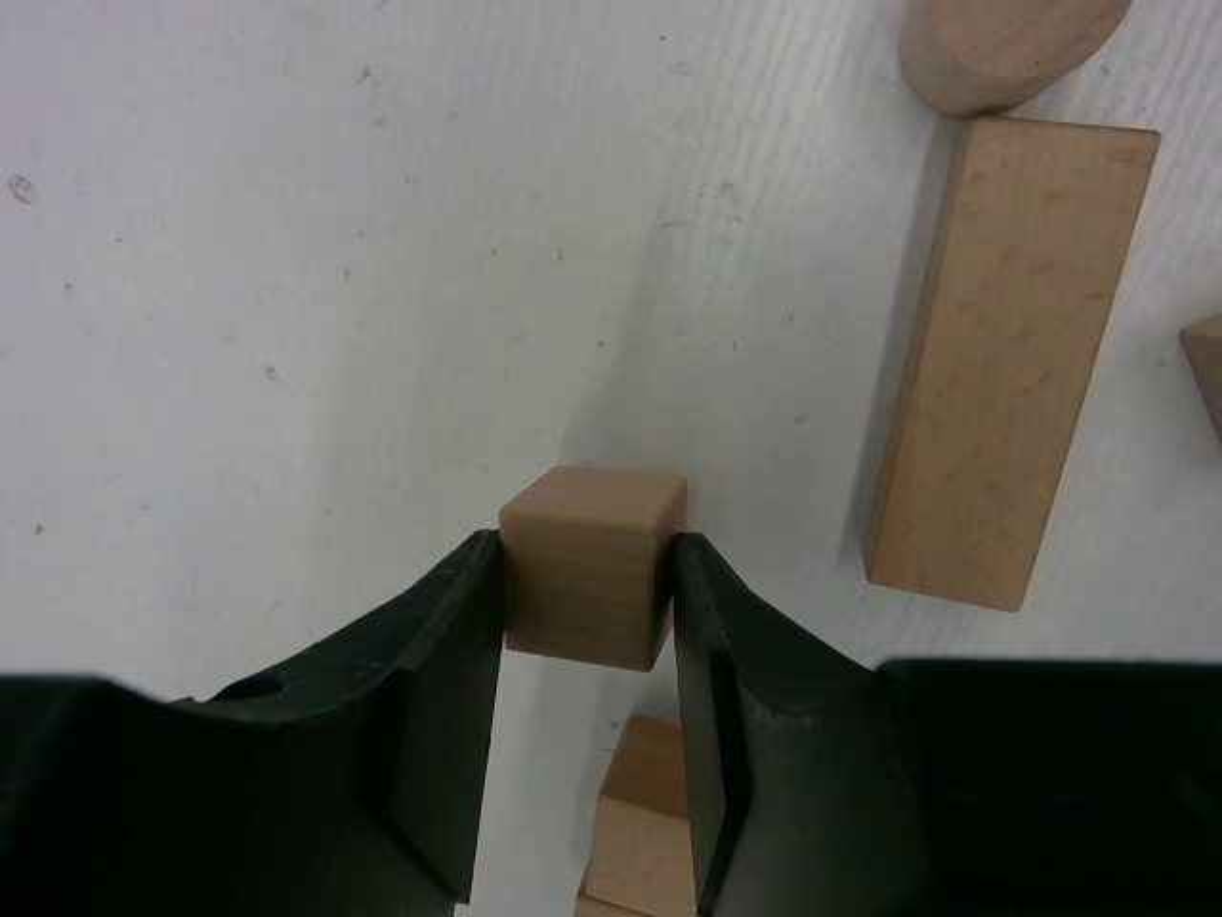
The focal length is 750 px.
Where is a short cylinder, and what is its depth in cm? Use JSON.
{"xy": [1001, 37], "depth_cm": 11.6}
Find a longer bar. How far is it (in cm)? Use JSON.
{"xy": [1014, 362], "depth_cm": 14.1}
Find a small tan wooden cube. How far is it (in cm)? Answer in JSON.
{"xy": [592, 554], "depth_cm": 13.1}
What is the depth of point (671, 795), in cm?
16.5
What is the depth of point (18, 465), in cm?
22.1
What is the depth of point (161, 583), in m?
0.219
